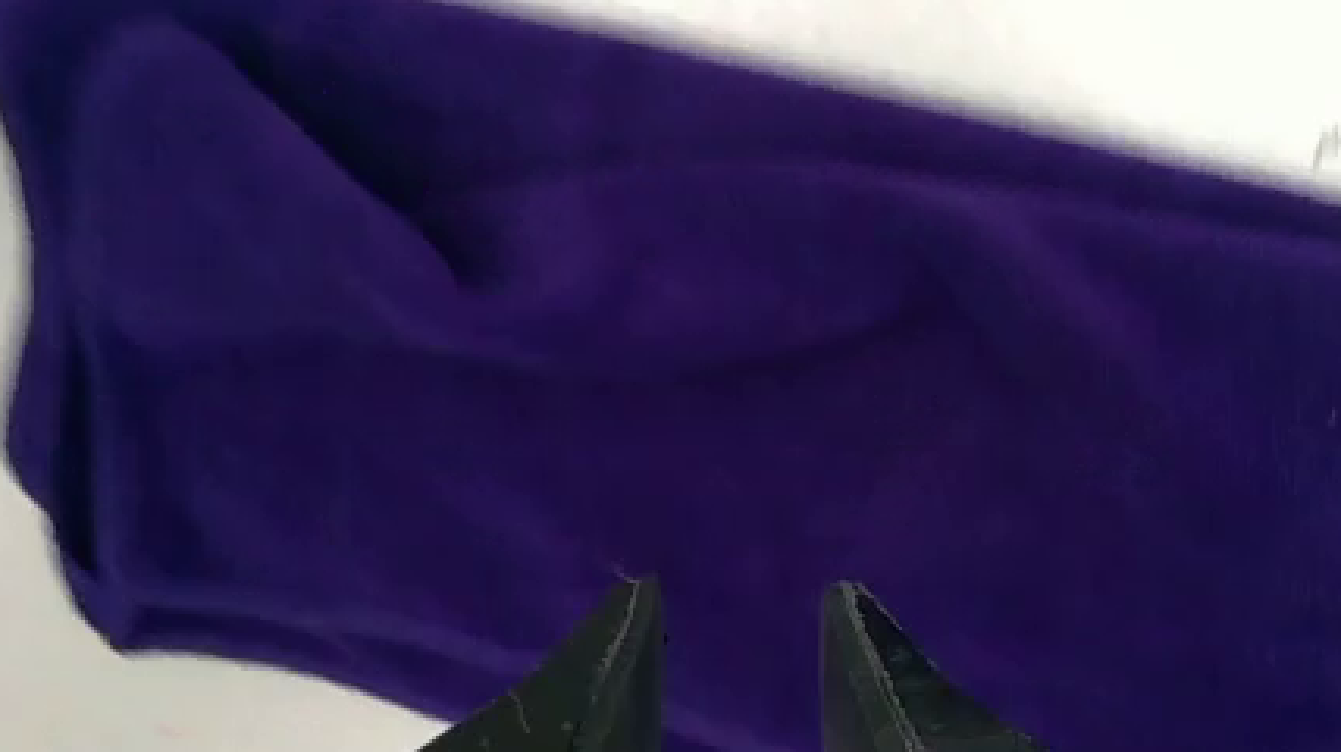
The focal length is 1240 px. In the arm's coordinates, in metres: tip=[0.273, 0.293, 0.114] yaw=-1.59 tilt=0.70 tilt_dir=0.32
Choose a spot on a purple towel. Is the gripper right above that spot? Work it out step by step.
Purple towel: at (449, 318)
Where the gripper would land: (875, 451)
Gap right in the picture ≈ -0.083 m
Gap up in the picture ≈ 0.024 m
Picture right, in the arm's axes = (cos(yaw), sin(yaw)) = (cos(-1.59), sin(-1.59)) = (-0.019, -1.000)
Picture up, in the arm's axes = (-sin(yaw), cos(yaw)) = (1.000, -0.019)
Move = gap right * picture right + gap up * picture up = -0.083 * (-0.019, -1.000) + 0.024 * (1.000, -0.019) = (0.026, 0.083) m
New position = tip + move = (0.273, 0.293) + (0.026, 0.083) = (0.299, 0.376) m
Length of the move = sqrt(0.026^2 + 0.083^2) = 0.087 m
Lined up (within 0.02 m)? 0.087 >= 0.02, so no
